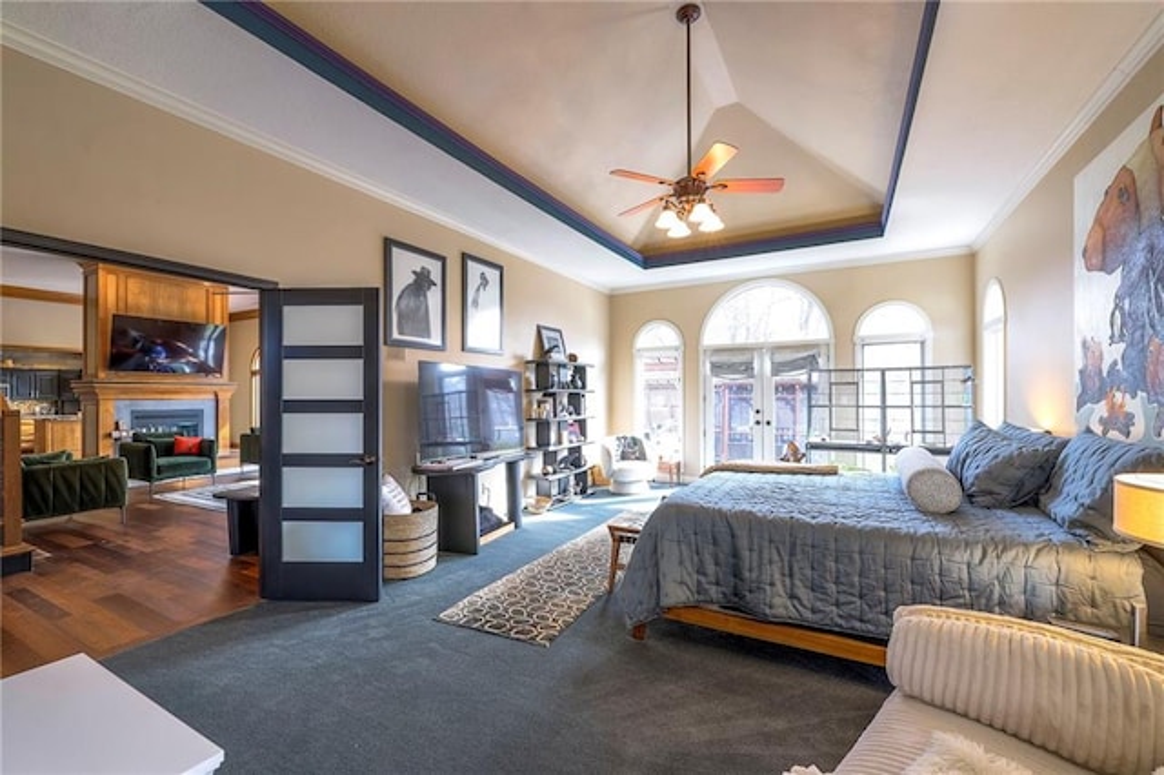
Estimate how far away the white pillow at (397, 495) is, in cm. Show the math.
Edges: (388, 473), (388, 515)
Physical size ≈ 32.0 cm
Apparent size = 515 - 473 = 42 px
Focal length ≈ 500 px
Distance = focal length * physical size / apparent size = 500 * 32.0 / 42 = 381.0 cm
